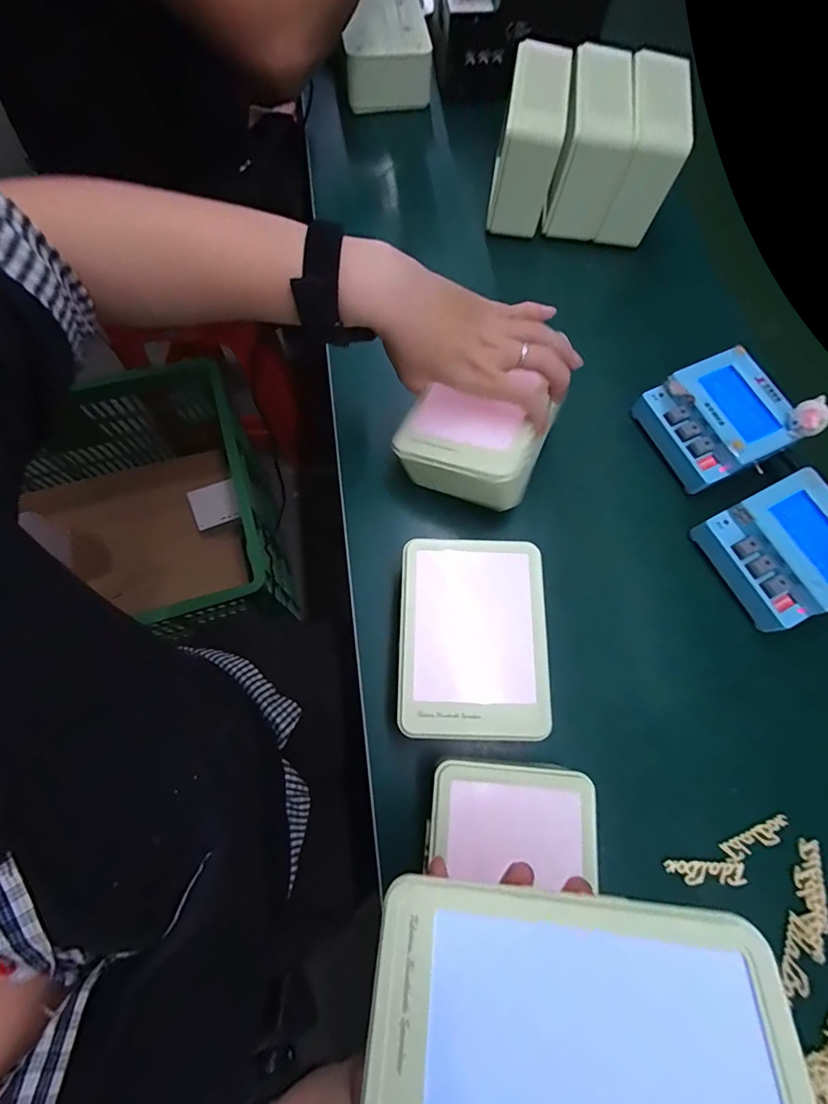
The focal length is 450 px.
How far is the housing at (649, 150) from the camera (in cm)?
47.4
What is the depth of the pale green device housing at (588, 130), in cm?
47.5
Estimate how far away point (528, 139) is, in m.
0.438
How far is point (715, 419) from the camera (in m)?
0.380
